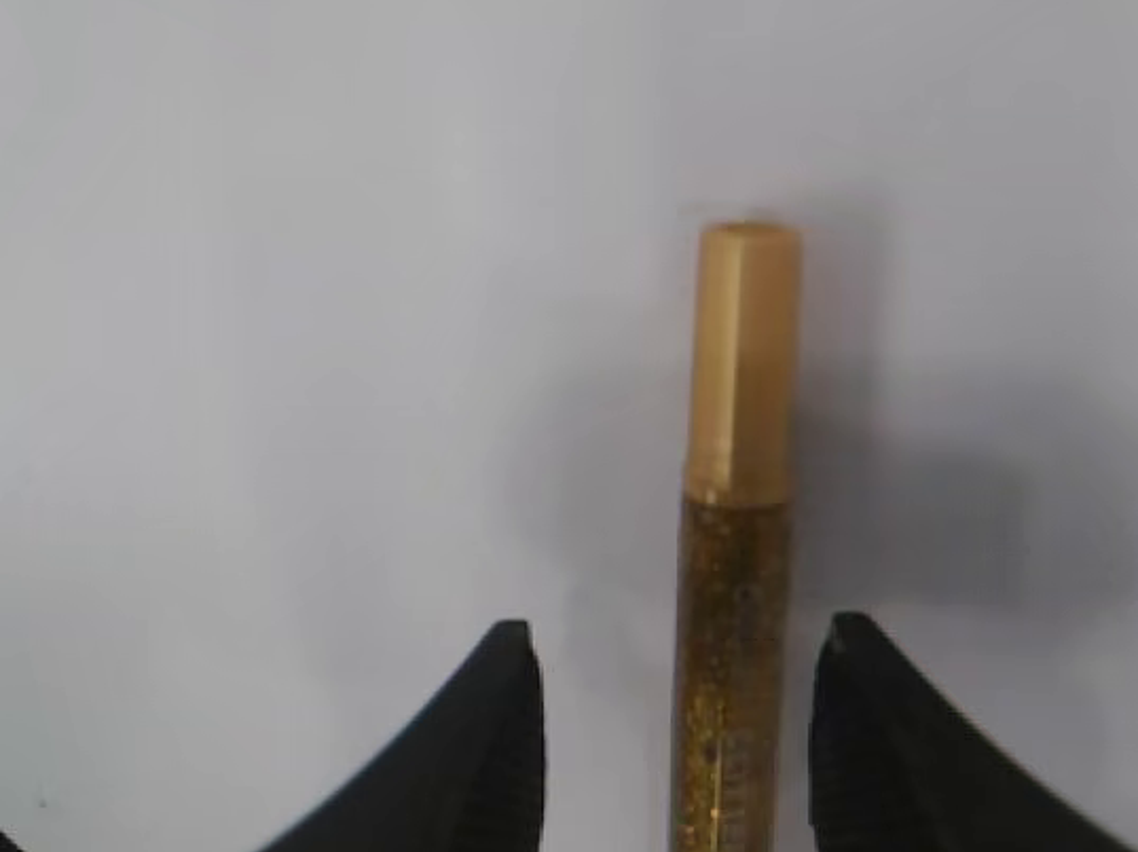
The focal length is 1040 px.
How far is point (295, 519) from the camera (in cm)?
15.0
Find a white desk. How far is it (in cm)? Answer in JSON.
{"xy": [254, 282], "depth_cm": 14.0}
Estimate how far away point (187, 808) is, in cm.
17.0
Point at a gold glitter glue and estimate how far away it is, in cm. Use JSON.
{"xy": [730, 726], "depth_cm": 13.2}
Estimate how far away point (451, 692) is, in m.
0.098
